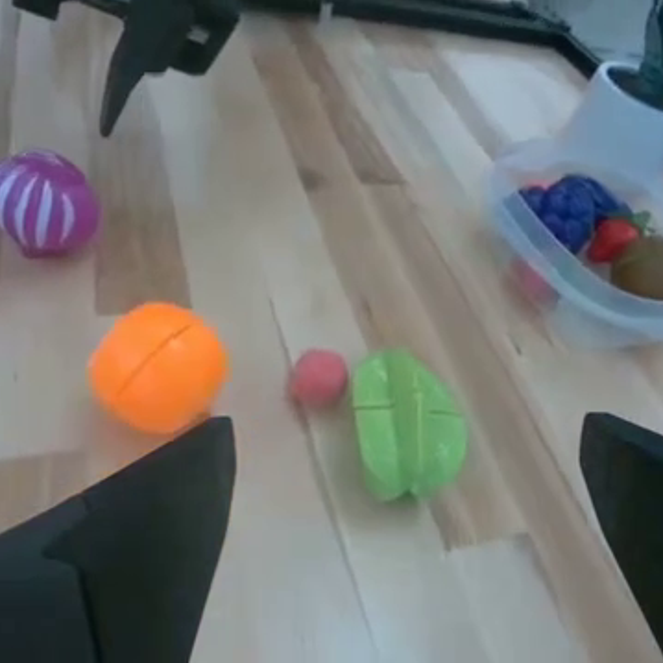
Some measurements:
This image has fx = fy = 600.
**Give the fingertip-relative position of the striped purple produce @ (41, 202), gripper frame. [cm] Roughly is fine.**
Travel 16 cm to the left, 2 cm up and 18 cm forward.

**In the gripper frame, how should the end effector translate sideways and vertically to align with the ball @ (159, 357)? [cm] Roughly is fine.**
The in-plane displacement from the gripper axis to the ball @ (159, 357) amounts to 8 cm to the left and 3 cm down.

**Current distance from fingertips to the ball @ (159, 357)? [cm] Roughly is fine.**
Distance is 14 cm.

